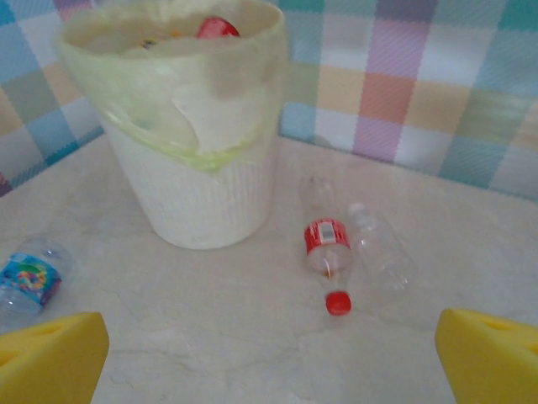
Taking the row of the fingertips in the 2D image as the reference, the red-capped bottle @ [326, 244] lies above it.
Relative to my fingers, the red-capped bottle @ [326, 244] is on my right.
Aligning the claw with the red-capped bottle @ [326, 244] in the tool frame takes 7.9 centimetres to the right and 17.0 centimetres down.
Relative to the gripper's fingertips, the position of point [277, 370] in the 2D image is lower.
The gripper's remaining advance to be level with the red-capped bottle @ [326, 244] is 30.2 centimetres.
